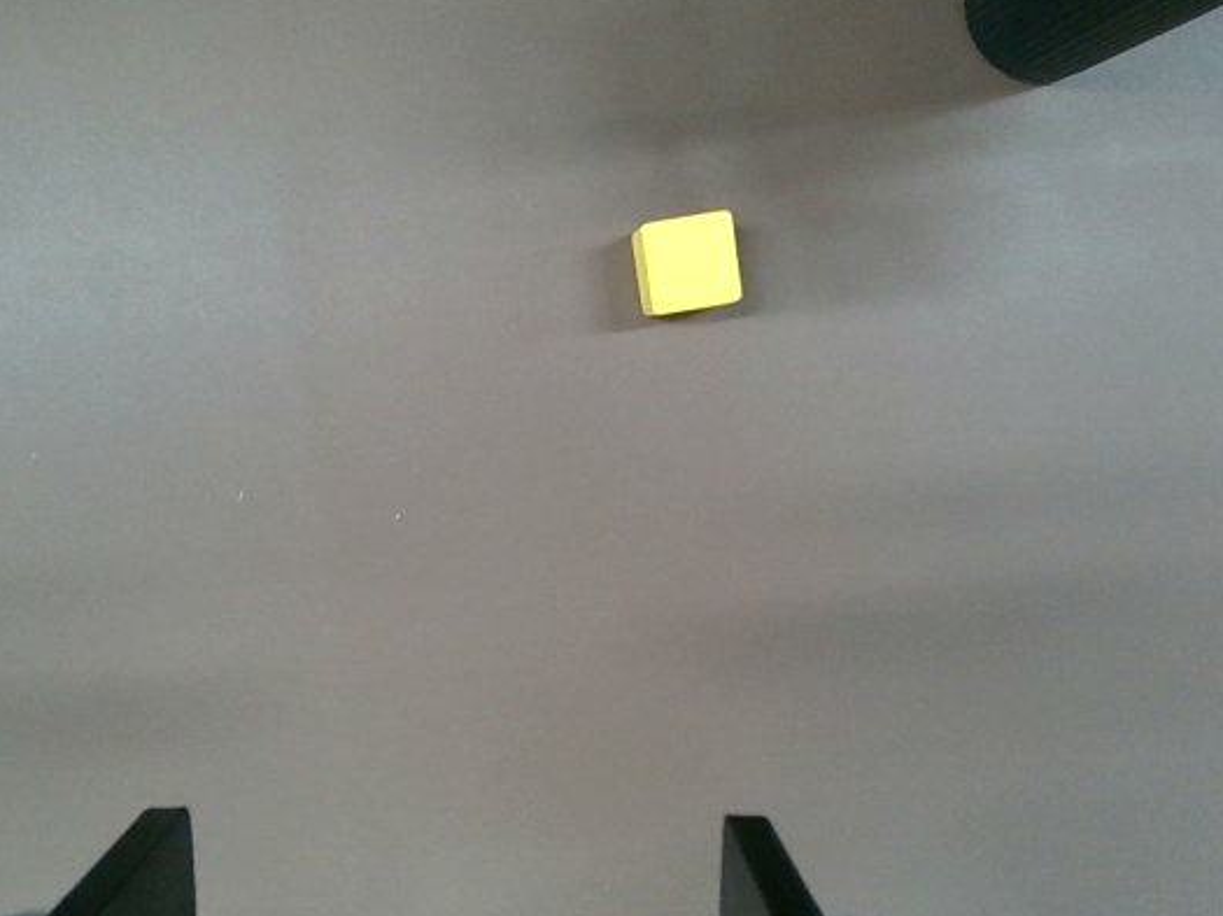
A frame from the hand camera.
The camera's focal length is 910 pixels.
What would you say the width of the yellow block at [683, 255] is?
2.2in.

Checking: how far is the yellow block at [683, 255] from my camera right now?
19.2in.

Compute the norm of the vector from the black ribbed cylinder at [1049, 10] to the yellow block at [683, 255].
8.2in.

